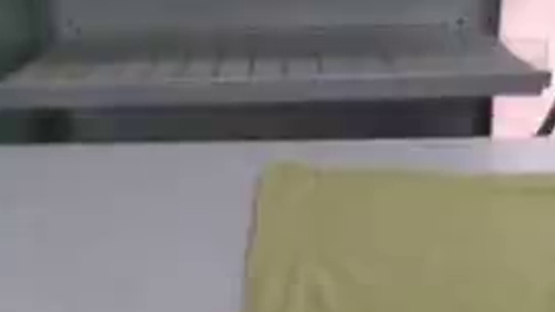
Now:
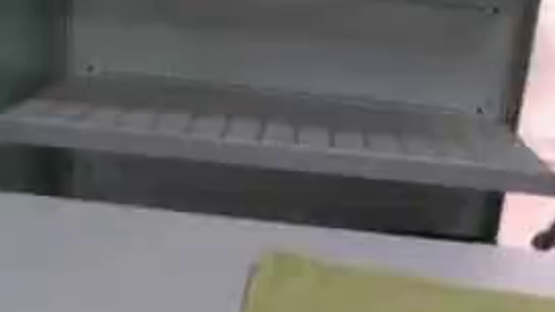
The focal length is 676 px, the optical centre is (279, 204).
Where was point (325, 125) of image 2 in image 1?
[312, 54]
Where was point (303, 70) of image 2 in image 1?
[284, 5]
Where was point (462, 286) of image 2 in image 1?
[449, 173]
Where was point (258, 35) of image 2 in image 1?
out of view
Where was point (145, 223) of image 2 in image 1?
[157, 155]
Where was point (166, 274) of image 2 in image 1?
[183, 194]
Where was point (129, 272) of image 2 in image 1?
[150, 196]
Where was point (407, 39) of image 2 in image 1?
out of view
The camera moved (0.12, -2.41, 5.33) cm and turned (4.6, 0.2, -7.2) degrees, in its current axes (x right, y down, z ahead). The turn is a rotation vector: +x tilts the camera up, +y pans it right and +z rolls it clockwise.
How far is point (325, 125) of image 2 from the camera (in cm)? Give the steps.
Same point in image 1: (312, 54)
Lens distortion: small
Without the rotation = (312, 54) rotated by (-4.6, -0.2, 7.2) degrees = (324, 115)
Parallax in y = 115 − 125 = -10 px
Pixels from centre = 115 − 204 = -89 px
Depth = (focal length × move down − pixels from centre × move ahead) / parallax = (676 × (-2.41) − (-89) × 5.33) / (-10) = (-1629.16 − (-474.37)) / (-10) = -1154.79 / (-10) = 115.5 cm
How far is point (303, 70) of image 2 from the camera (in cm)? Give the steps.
Same point in image 1: (284, 5)
Lens distortion: small
Without the rotation = (284, 5) rotated by (-4.6, -0.2, 7.2) degrees = (303, 65)
Parallax in y = 65 − 70 = -5 px, too small to triangulate
Estimated depth ≈ 135.3 cm
